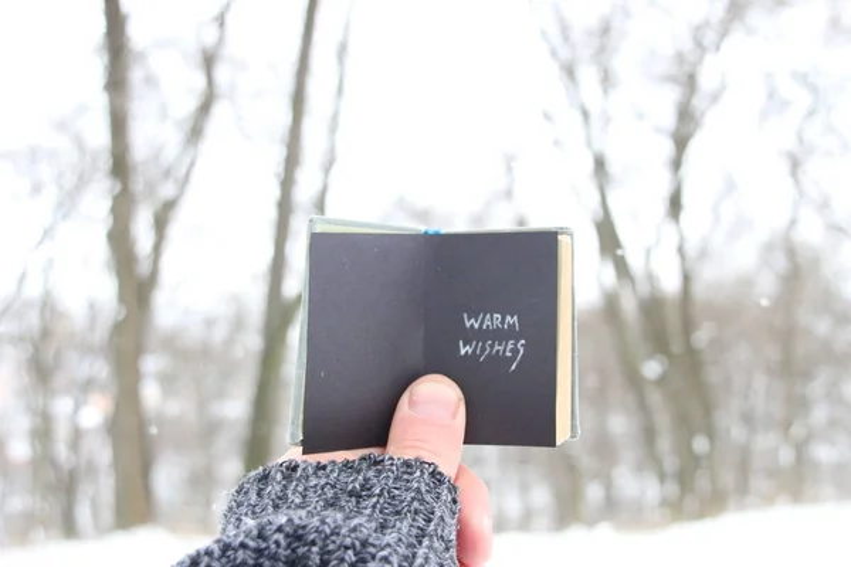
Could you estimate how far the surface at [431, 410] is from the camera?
0.28 m
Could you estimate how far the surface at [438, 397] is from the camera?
0.28 m
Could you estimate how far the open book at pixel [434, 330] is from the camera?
0.29 m
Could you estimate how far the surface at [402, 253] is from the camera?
0.29 m
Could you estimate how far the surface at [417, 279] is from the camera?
0.29 m
